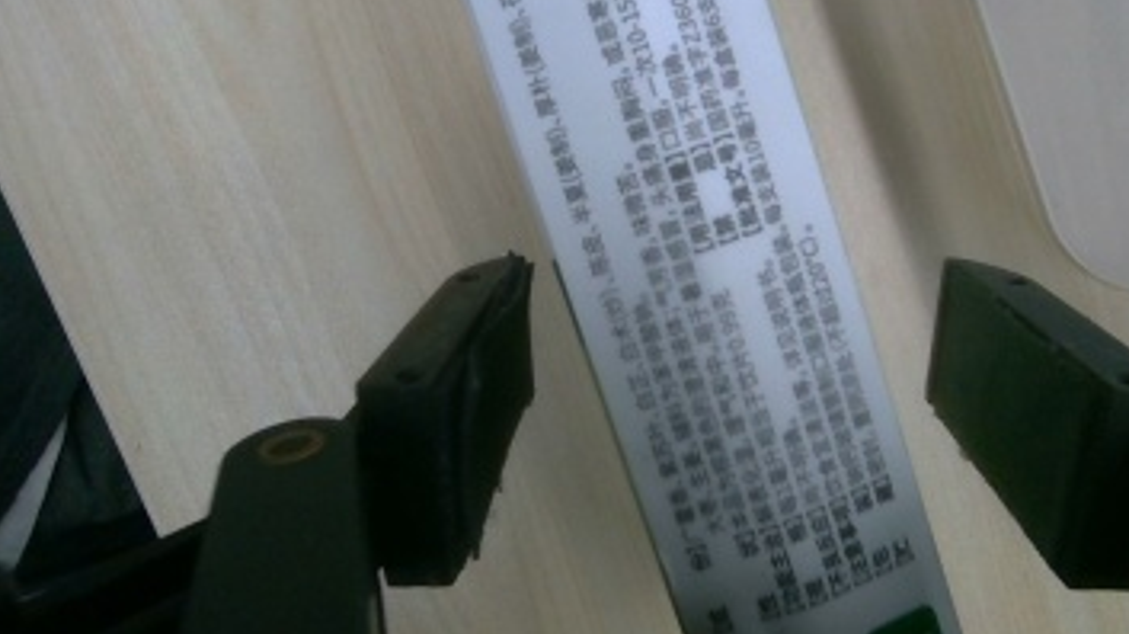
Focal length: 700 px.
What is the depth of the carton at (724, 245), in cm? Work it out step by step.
Physical span ≈ 2.6 cm
Endpoints: (566, 296), (834, 210)
Span in the image = √((834 - 566)² + (296 - 210)²) = 281 px
Depth = focal length × physical span / span in the image = 700 × 2.6 / 281 = 6.5 cm
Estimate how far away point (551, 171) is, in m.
0.06
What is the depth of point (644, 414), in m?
0.07
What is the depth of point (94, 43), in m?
0.15
